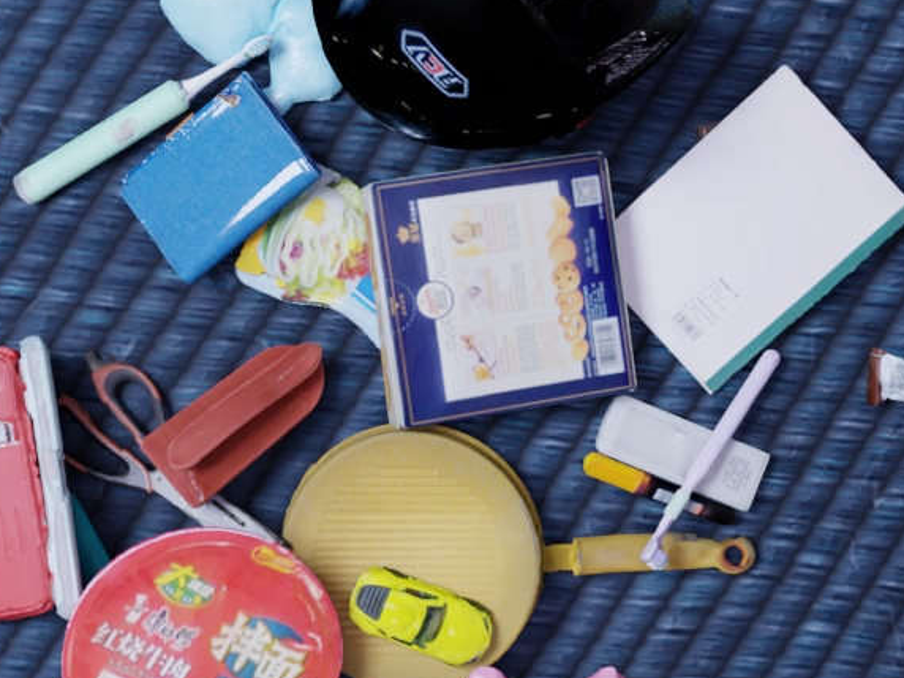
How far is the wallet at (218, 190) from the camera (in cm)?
107.5
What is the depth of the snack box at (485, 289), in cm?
106.5
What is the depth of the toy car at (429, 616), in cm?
103.2
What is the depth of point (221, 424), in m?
1.02
